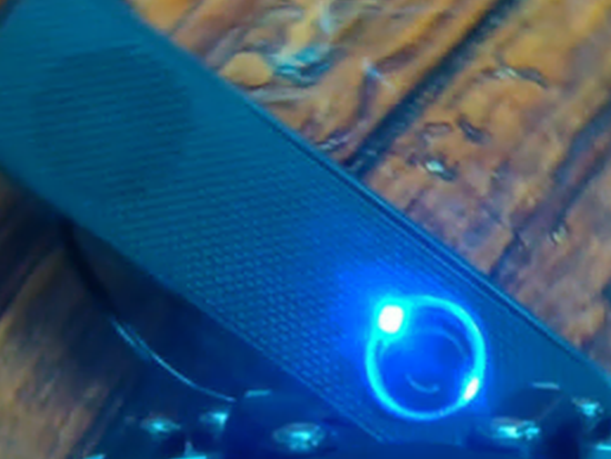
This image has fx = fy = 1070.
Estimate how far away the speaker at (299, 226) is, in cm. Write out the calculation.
True span ≈ 5.6 cm
Endpoints: (224, 325), (342, 171)
Span in the image = √((342 - 224)² + (325 - 171)²) = 194 px
Depth = focal length × true span / span in the image = 1070 × 5.6 / 194 = 30.9 cm
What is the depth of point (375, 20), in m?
0.369
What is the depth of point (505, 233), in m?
0.377
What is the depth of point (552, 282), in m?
0.380
